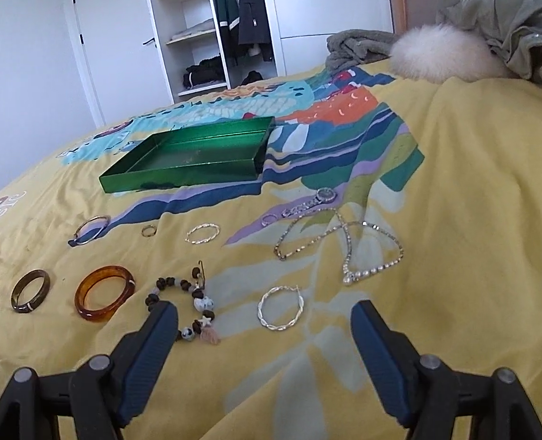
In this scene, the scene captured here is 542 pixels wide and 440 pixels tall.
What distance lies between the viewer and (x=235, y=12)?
1445mm

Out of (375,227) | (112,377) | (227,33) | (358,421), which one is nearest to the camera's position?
(112,377)

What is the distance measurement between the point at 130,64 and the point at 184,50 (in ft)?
2.10

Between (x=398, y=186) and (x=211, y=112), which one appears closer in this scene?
(x=398, y=186)

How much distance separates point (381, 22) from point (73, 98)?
2.56 metres

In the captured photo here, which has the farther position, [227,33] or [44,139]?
[44,139]

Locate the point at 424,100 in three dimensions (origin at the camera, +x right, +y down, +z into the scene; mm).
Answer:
(209, -163, 328)

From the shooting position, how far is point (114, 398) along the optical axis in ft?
0.19

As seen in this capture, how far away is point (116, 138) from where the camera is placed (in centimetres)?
84.8

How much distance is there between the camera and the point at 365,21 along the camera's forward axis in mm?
1324

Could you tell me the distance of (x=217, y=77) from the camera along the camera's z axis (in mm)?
1724

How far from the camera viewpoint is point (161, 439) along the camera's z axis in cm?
14.6

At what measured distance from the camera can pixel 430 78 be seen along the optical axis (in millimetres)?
401

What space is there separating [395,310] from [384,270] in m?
0.04

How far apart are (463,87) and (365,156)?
18.1 cm

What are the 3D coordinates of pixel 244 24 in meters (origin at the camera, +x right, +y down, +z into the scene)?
(-0.152, -1.161, 1.426)

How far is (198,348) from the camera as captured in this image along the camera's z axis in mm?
202

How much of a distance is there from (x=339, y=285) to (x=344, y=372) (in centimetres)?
7.6

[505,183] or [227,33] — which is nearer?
[505,183]

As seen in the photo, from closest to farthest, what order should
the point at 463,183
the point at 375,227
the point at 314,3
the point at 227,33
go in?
the point at 463,183, the point at 375,227, the point at 314,3, the point at 227,33

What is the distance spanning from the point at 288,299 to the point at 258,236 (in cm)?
8.4

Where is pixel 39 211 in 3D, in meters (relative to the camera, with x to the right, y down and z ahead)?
(-0.513, -0.022, 0.490)

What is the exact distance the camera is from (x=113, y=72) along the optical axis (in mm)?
2076
